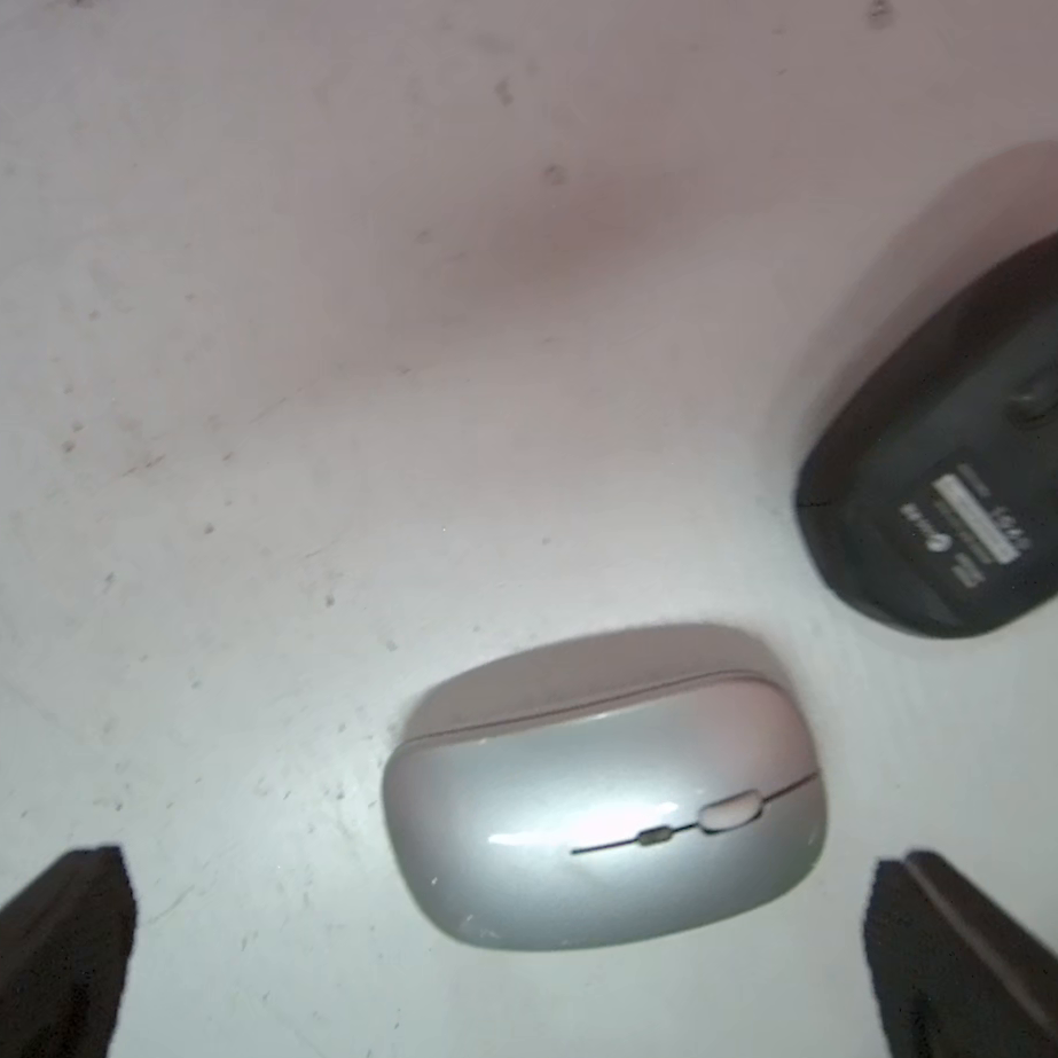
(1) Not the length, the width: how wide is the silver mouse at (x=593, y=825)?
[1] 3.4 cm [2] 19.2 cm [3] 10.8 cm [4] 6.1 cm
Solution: [4]
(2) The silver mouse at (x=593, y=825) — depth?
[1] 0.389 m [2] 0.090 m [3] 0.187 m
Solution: [3]
